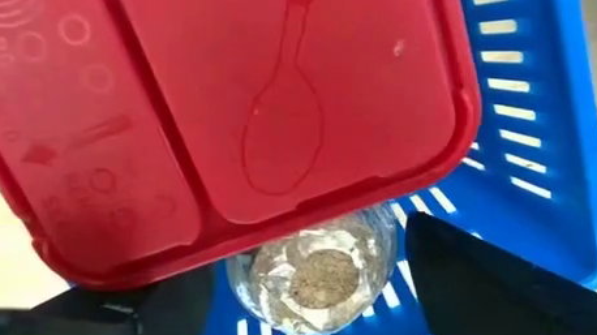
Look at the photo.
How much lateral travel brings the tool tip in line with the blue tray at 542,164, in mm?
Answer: 52 mm right
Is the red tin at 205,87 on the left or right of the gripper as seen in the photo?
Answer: left
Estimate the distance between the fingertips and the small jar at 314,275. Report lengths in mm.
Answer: 23 mm
